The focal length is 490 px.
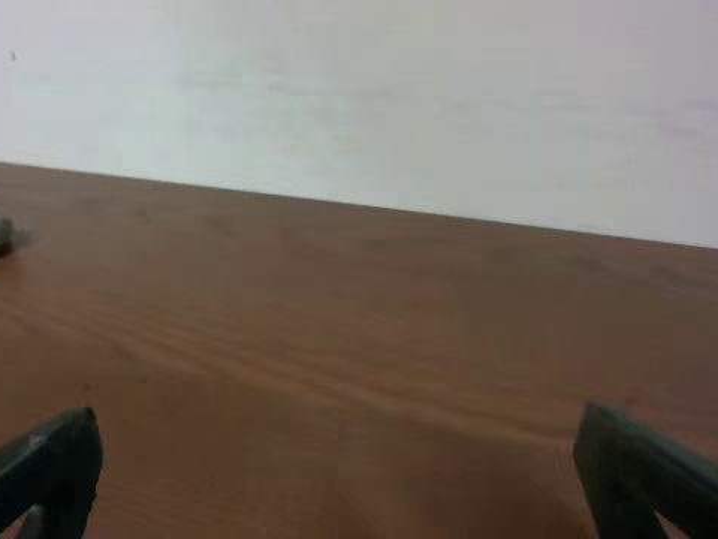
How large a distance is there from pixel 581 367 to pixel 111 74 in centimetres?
65.7

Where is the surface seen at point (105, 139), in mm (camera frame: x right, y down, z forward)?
(-370, -189, 685)

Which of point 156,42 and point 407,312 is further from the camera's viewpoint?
point 156,42

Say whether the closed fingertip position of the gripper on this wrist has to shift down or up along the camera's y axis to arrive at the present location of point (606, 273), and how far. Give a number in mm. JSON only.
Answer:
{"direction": "up", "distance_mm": 31}

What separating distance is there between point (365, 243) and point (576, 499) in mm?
323

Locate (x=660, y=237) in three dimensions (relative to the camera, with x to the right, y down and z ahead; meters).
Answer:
(0.334, -0.036, 0.554)

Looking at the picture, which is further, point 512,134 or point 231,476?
point 512,134

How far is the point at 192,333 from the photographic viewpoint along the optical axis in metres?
0.391

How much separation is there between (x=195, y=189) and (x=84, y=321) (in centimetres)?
30.6

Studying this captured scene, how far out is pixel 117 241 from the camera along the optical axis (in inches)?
20.55

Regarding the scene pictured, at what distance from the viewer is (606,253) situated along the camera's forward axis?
1.728 feet

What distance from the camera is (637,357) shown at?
1.255ft

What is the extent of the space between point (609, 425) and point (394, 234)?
1.547ft

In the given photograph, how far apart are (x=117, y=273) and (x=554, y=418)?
0.404 metres

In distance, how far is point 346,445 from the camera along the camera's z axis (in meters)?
0.301

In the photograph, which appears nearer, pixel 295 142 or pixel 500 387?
pixel 500 387

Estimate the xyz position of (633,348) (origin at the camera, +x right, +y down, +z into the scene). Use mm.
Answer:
(216, 62, 393)

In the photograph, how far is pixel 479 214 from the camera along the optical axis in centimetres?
59.2

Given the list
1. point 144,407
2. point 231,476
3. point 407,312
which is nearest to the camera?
point 231,476

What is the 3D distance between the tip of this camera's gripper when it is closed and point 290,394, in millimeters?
250

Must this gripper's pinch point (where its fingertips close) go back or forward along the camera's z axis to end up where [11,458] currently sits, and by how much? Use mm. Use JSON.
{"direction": "back", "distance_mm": 26}

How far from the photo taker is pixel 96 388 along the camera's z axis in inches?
13.08

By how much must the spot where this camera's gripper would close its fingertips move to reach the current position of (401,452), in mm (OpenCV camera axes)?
(31, 77, 203)

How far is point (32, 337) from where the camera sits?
378 millimetres

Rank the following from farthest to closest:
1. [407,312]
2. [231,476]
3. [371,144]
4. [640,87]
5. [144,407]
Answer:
1. [371,144]
2. [640,87]
3. [407,312]
4. [144,407]
5. [231,476]

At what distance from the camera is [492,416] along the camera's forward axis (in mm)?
326

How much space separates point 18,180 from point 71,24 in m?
0.236
